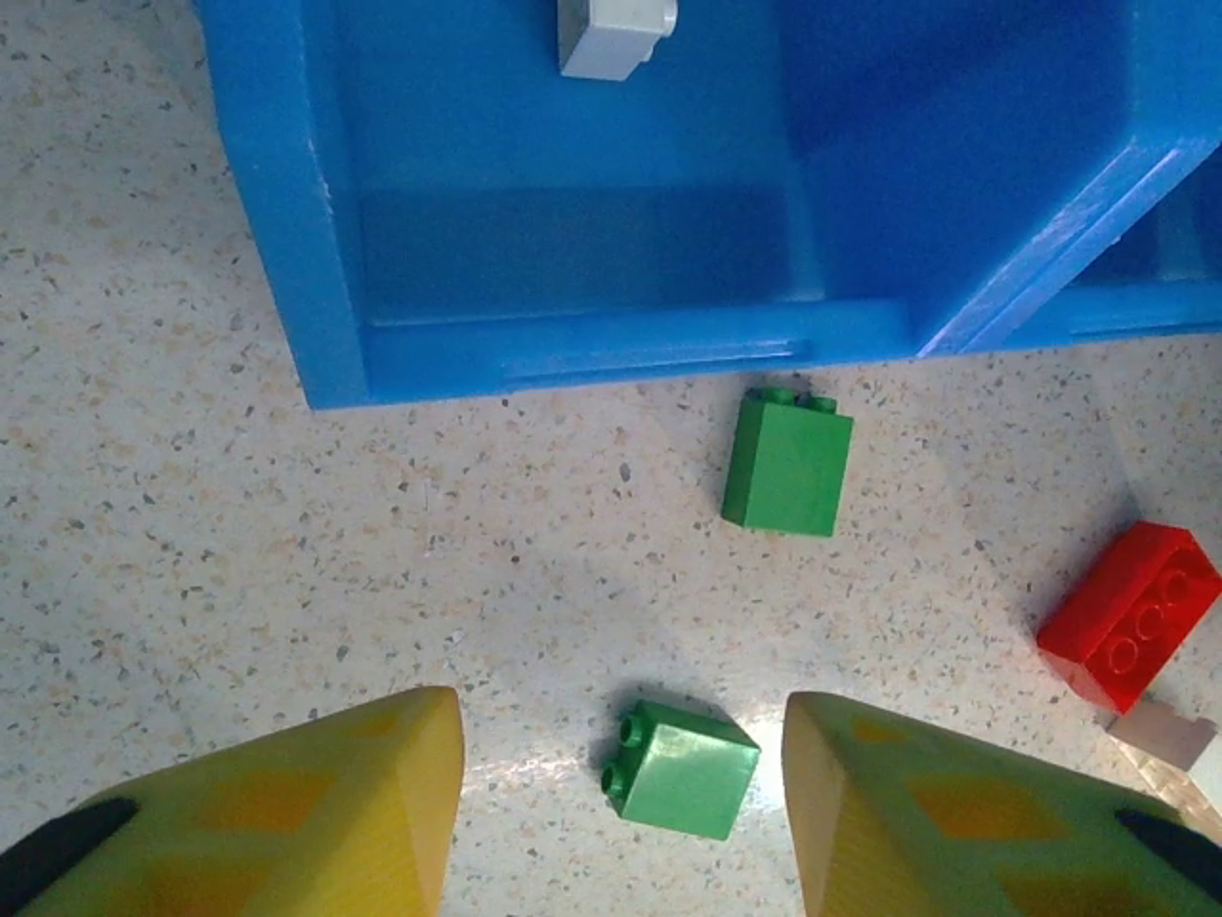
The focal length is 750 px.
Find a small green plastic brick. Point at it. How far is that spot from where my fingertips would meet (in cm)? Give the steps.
Where the fingertips would meet: pixel (620, 730), depth ≈ 9.3 cm
Small green plastic brick: pixel (680, 772), depth ≈ 22.3 cm
Forward = object depth - fingertip depth = 22.3 - 9.3 = 13.0 cm
Right of the fingertips ≈ 2.0 cm
Down from the fingertips ≈ 6.1 cm
Total distance = √(forward² + right² + down²) = √(13.0² + 2.0² + 6.1²) = 14.5 cm
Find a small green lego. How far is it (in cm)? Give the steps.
Location: (791, 444)
Edges: (775, 530), (799, 401)
Apparent size = √((799 - 775)² + (530 - 401)²) = 131 px
Real size ≈ 4.0 cm
Depth = focal length · real size / apparent size = 750 · 4.0 / 131 = 22.9 cm
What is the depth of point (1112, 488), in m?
0.280
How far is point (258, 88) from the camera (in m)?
0.089
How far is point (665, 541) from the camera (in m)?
0.230
